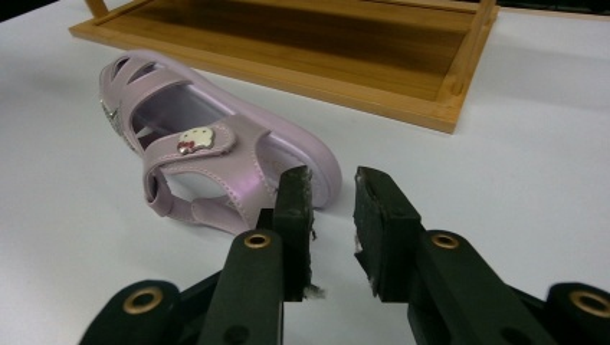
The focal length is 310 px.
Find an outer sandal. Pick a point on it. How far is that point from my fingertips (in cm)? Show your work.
Where the fingertips would meet: at (329, 190), depth ≈ 11.2 cm
Outer sandal: at (197, 132), depth ≈ 13.7 cm
Ahead = object depth - fingertip depth = 13.7 - 11.2 = 2.5 cm
Right of the fingertips ≈ -5.6 cm
Down from the fingertips ≈ -2.4 cm
Total distance = sqrt(ahead^2 + right^2 + down^2) = sqrt(2.5^2 + (-5.6)^2 + (-2.4)^2) = 6.6 cm
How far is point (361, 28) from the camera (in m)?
0.338
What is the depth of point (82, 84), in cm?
30.9
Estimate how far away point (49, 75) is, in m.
0.327
